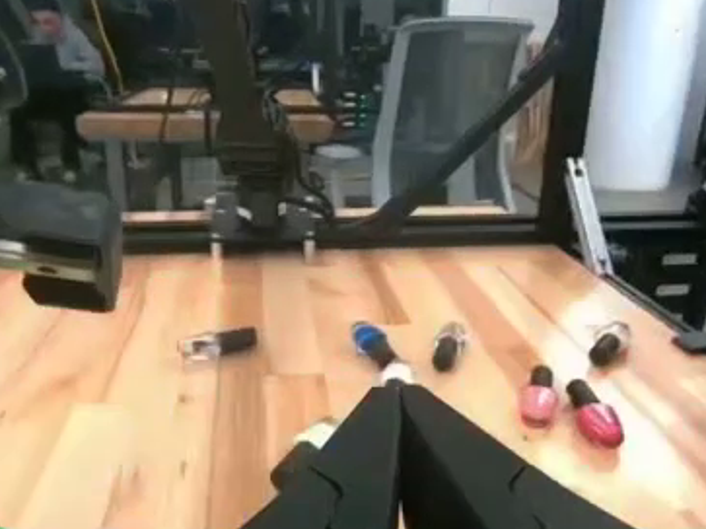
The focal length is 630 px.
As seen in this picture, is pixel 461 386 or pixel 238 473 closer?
pixel 238 473

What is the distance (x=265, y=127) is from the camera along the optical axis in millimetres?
668

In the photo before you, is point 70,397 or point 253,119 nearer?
point 70,397

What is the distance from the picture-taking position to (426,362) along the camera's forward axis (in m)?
0.503

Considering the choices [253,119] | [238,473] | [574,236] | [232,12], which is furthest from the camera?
[574,236]

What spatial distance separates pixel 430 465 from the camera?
0.257ft

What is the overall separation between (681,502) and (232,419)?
27.5 centimetres

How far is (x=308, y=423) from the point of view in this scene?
1.351ft

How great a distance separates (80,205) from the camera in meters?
0.188

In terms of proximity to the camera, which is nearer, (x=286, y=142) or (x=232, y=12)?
(x=232, y=12)

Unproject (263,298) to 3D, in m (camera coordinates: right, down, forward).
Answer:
(-0.087, 0.034, 0.609)

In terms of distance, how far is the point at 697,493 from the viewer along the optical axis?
0.355 m

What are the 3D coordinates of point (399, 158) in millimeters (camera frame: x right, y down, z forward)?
(131, -296, 1792)

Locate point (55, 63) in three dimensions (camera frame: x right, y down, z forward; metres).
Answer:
(-1.554, -1.048, 3.294)

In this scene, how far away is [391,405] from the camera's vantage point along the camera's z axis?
95mm

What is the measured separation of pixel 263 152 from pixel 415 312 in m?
0.251

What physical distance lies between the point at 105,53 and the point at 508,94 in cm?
343.3

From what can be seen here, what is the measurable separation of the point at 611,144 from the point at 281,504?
414.2 centimetres

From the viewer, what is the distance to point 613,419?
410 millimetres

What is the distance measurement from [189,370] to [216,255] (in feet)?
0.846

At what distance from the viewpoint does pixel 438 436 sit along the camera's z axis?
0.271ft

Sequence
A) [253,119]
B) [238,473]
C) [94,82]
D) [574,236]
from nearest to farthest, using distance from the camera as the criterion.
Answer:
[238,473] → [253,119] → [574,236] → [94,82]

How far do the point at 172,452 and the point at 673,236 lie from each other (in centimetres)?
72.9
